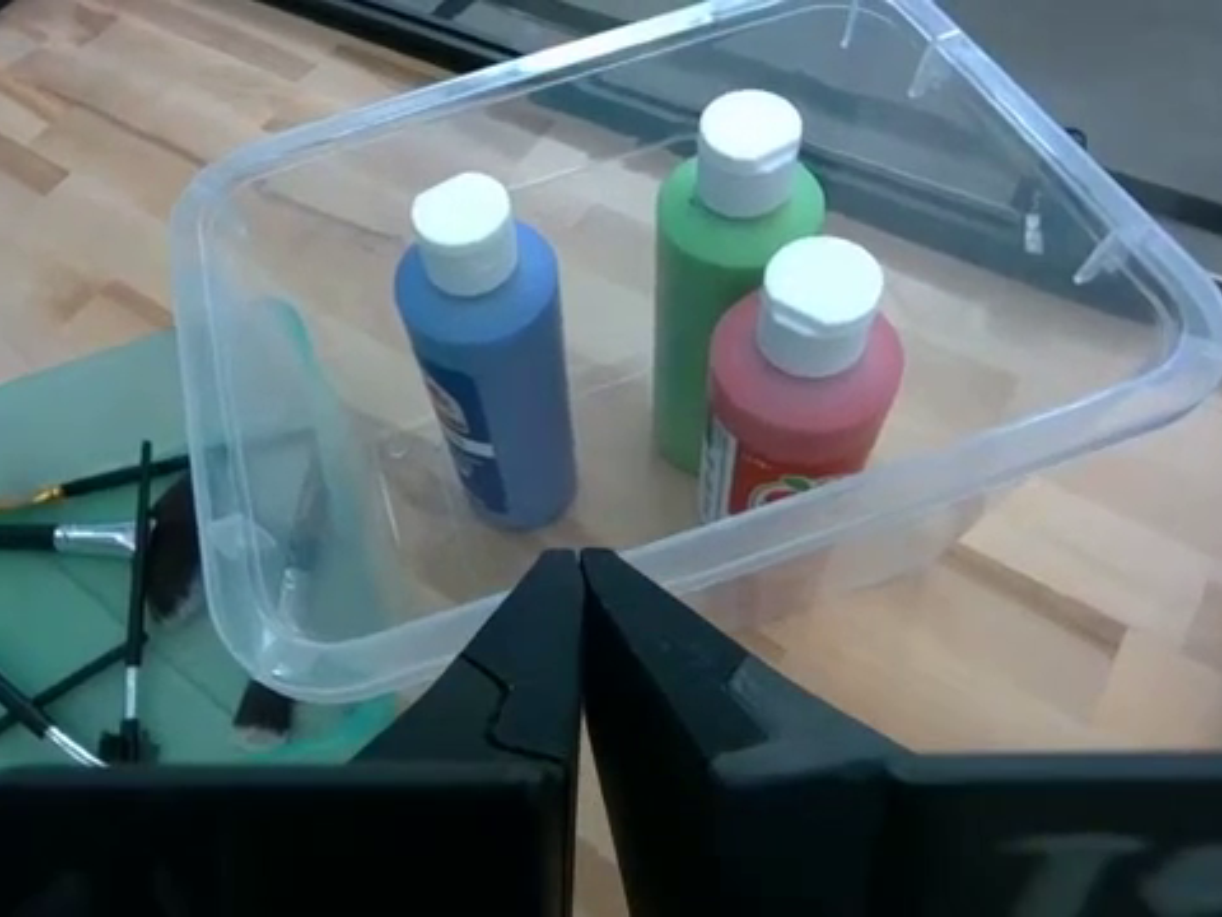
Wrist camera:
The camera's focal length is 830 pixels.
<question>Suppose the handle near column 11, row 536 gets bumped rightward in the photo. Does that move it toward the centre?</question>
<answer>yes</answer>
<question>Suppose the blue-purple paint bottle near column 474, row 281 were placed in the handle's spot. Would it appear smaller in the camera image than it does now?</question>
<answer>yes</answer>
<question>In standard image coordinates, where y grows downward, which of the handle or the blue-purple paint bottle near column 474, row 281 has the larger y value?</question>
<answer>the handle</answer>
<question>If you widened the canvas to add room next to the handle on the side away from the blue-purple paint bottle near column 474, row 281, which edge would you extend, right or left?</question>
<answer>left</answer>
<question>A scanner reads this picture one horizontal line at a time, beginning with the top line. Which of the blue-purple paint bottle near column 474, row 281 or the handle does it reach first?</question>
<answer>the blue-purple paint bottle</answer>
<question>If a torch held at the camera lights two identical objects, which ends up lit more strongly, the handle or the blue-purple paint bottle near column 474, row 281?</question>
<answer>the blue-purple paint bottle</answer>
